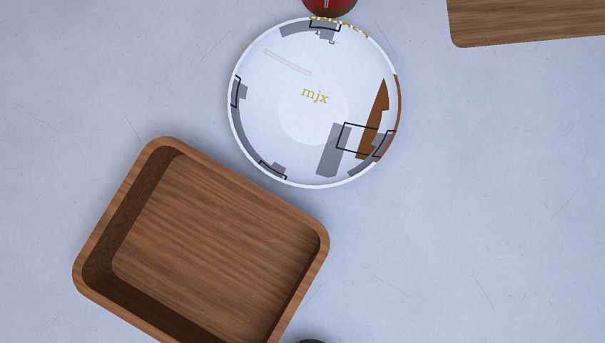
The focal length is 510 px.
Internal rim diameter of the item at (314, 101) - 133 mm
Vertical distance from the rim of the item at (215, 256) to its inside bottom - 58 mm
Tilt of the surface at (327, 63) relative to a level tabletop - 35 deg
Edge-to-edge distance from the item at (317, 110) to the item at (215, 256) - 11 mm
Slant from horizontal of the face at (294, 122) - 0 deg
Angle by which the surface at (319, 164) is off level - 38 deg
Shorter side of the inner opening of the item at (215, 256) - 116 mm
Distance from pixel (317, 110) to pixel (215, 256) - 150 mm
